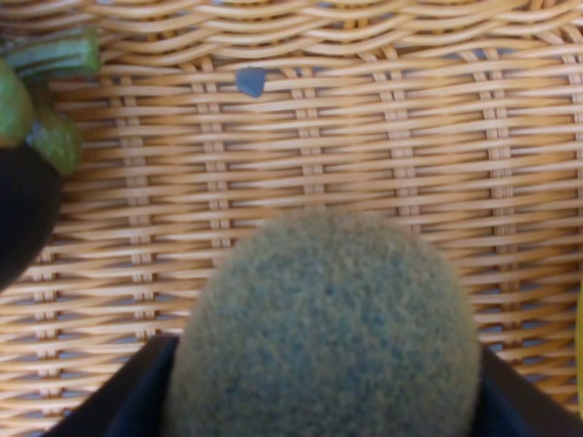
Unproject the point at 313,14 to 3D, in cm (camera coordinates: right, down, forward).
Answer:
(0.7, -6.5, 17.2)

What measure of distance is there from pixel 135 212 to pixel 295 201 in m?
0.05

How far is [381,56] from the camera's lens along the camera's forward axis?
0.18 meters

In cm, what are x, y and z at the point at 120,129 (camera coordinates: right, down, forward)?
(-5.5, -3.0, 17.9)

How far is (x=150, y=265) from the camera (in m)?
0.18

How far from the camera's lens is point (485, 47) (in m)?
0.18

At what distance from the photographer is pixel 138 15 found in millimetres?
171

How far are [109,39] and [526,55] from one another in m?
0.14

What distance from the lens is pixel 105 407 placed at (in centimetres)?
10.0

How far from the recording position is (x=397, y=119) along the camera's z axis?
0.608ft

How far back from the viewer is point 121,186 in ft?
0.59

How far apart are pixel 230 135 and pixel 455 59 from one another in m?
0.08

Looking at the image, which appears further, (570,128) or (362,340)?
(570,128)

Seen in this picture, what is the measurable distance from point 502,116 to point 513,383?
0.348 ft

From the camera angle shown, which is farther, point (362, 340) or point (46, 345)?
point (46, 345)

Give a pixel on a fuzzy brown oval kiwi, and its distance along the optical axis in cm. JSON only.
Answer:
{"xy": [323, 327], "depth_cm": 9.9}

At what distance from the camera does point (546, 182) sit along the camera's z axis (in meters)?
0.19

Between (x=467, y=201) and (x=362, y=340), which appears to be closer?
(x=362, y=340)
